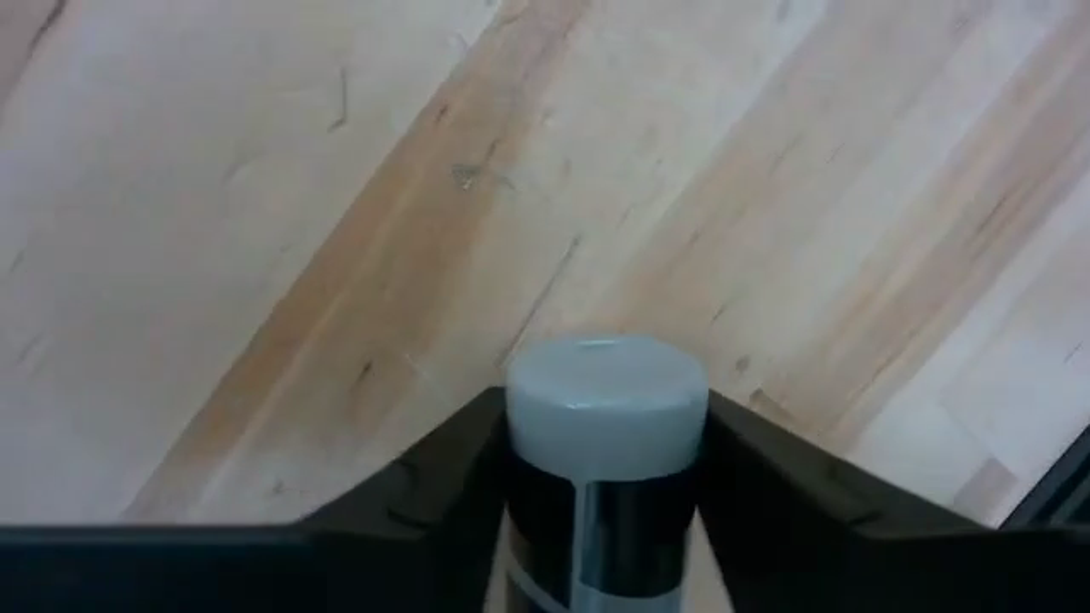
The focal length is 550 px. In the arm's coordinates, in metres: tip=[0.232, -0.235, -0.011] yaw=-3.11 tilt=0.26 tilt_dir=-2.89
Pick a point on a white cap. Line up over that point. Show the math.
White cap: pixel (607, 394)
Going straight down, the gripper lands at: (601, 408)
Offset right in the picture ≈ -0.008 m
Offset up in the picture ≈ 0.014 m
Picture right, in the arm's axes = (cos(yaw), sin(yaw)) = (cos(-3.11), sin(-3.11)) = (-1.000, -0.032)
Picture up, in the arm's axes = (-sin(yaw), cos(yaw)) = (0.032, -1.000)
Move = offset right · picture right + offset up · picture up = -0.008 · (-1.000, -0.032) + 0.014 · (0.032, -1.000) = (0.008, -0.014) m
New position = tip + move = (0.232, -0.235) + (0.008, -0.014) = (0.240, -0.249) m
Length of the move = √(0.008² + (-0.014)²) = 0.016 m
Already lined up (within 0.02 m)? 0.016 < 0.02, so yes
